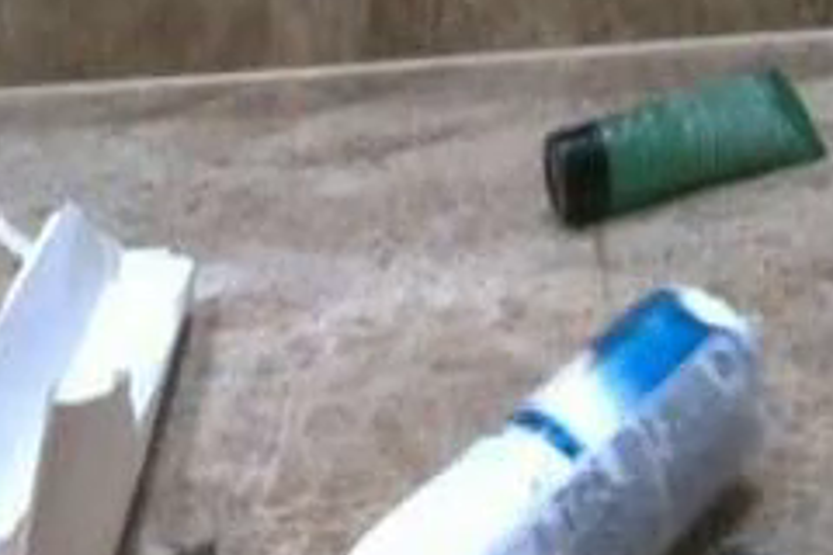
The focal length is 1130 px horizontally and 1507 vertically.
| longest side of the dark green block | 9.9 centimeters |
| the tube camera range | 22.5 centimeters |
